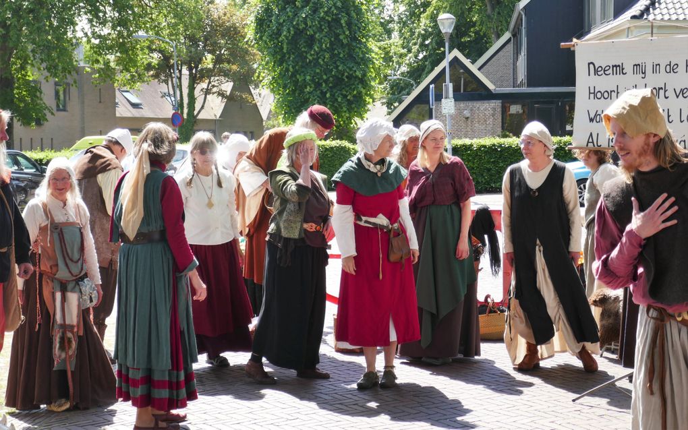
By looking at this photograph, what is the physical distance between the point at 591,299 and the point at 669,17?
61.7 ft

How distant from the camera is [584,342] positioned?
6609 millimetres

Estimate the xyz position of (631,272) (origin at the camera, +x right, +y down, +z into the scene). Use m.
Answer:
(1.27, 0.25, 3.63)

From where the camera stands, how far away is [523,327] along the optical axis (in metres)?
6.74

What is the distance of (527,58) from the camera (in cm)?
3809

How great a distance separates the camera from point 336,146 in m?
33.1

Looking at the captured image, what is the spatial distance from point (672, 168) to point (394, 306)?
3.09 metres

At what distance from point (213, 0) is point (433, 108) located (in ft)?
94.4

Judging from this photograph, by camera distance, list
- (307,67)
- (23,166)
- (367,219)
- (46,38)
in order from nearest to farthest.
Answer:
(367,219), (23,166), (46,38), (307,67)

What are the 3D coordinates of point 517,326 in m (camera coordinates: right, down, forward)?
(1.43, 0.92, 6.76)

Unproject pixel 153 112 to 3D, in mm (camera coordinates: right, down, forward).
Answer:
(-15344, -8283, 66125)

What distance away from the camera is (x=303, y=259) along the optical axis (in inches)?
252

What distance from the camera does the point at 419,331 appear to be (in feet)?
20.9

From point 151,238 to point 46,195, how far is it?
1118mm

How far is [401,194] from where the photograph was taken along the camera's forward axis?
20.9 ft

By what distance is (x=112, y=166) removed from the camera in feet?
22.8

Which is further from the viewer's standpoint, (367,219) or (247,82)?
(247,82)

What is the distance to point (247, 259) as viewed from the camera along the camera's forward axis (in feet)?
24.8

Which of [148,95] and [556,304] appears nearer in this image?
[556,304]

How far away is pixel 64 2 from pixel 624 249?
32.4 metres

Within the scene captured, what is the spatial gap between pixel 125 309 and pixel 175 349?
16.0 inches

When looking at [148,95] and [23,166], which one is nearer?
[23,166]

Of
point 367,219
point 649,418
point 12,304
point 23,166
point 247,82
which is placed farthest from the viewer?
point 247,82
